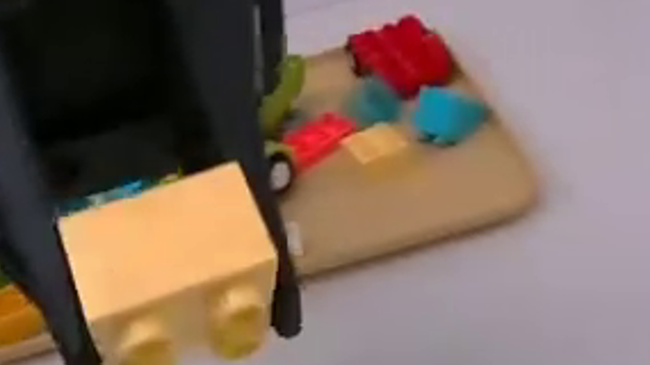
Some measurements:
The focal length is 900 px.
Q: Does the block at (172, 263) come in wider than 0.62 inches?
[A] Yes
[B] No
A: A
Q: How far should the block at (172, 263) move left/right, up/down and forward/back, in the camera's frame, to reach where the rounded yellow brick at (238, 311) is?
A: Right 0.4 inches / down 0.3 inches / back 0.0 inches
